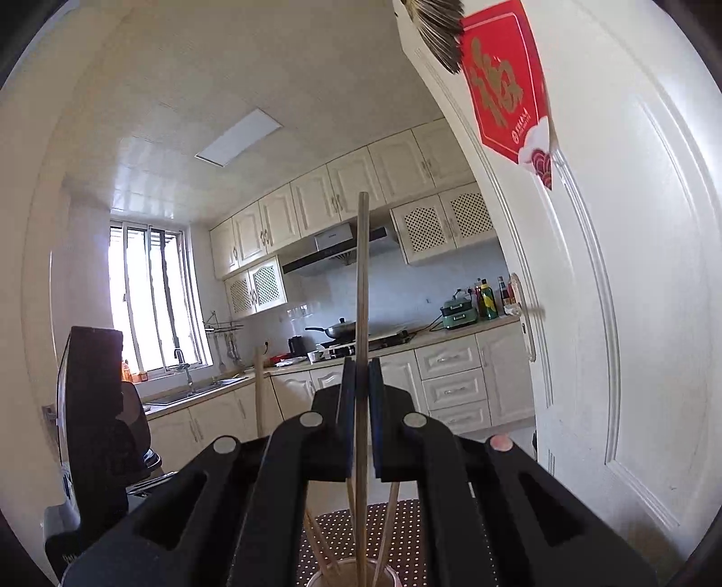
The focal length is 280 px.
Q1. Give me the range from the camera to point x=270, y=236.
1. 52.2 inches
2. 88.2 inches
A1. 2. 88.2 inches

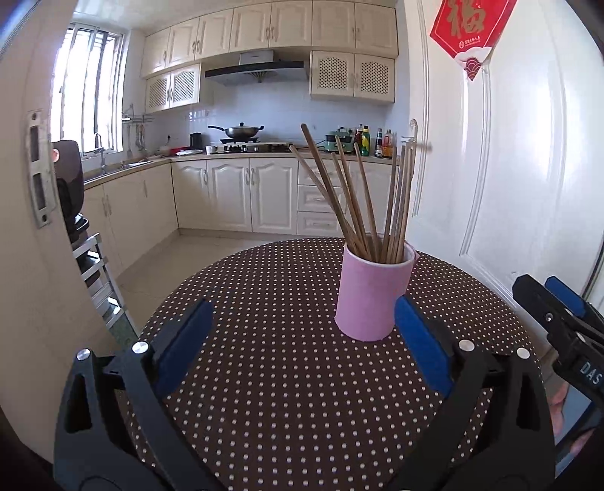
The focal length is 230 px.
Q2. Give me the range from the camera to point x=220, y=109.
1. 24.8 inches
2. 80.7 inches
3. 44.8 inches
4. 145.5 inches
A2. 2. 80.7 inches

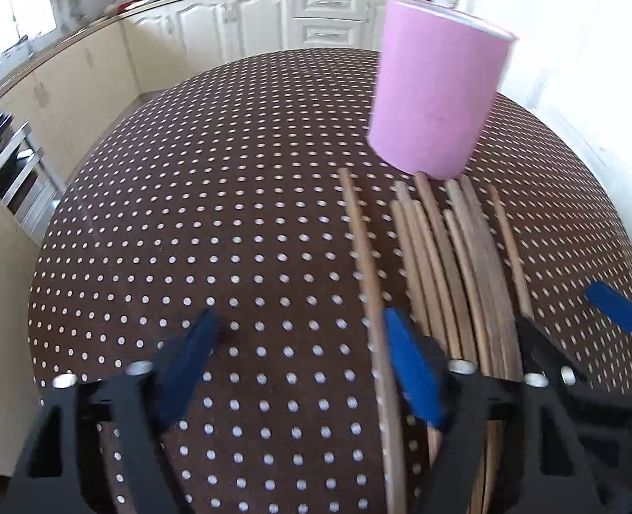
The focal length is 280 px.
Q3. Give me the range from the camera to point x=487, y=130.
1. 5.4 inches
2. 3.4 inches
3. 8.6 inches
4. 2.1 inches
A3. 3. 8.6 inches

